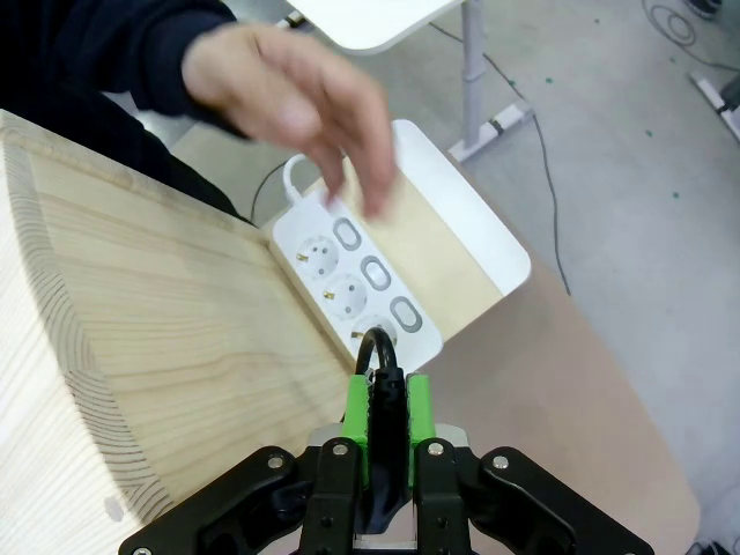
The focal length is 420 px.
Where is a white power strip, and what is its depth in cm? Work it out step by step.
Position in the image: (338, 263)
Endpoints: (320, 311), (388, 261)
Size in pixels = sqrt((388 - 320)^2 + (311 - 261)^2) = 84 px
Real size ≈ 7.1 cm
Distance from the camera = focal length * real size / size in pixels = 420 * 7.1 / 84 = 35.5 cm
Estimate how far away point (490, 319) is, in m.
0.41
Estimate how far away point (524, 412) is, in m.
0.39
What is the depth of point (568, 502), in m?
0.08
